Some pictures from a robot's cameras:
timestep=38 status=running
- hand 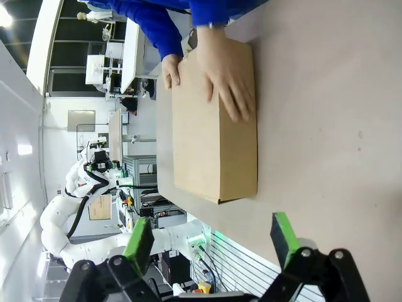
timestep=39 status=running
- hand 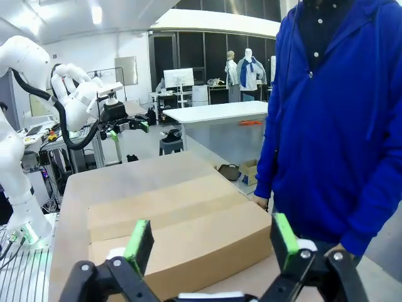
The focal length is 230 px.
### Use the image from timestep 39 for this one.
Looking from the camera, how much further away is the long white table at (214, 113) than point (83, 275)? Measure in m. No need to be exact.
about 1.8 m

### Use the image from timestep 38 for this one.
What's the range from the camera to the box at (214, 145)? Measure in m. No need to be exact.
about 0.5 m

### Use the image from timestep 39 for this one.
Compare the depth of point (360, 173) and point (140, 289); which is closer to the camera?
point (140, 289)

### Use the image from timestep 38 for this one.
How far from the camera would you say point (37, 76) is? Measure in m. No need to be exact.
about 4.3 m

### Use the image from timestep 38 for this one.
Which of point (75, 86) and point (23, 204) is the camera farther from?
point (75, 86)

